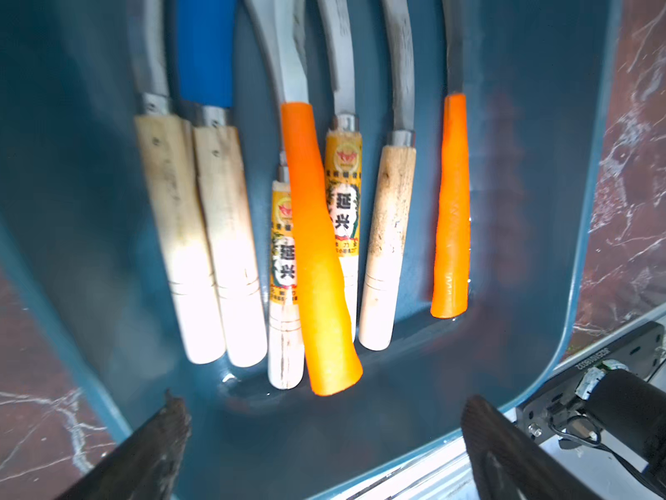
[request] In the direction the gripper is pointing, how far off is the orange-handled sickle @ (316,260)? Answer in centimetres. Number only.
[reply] 6.7
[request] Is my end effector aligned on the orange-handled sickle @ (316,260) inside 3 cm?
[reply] Yes
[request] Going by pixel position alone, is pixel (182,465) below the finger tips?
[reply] Yes
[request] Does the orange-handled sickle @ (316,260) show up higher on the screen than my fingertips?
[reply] Yes
